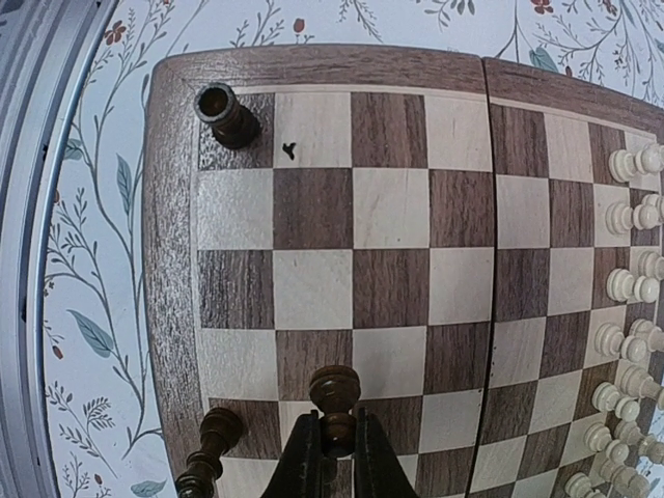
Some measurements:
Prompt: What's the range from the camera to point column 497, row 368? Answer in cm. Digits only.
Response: 13.6

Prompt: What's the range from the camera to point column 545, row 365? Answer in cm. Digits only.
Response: 13.8

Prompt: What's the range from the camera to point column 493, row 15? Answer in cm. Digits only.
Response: 15.6

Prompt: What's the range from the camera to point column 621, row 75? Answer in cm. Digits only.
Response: 16.2

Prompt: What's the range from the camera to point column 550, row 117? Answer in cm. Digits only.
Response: 13.4

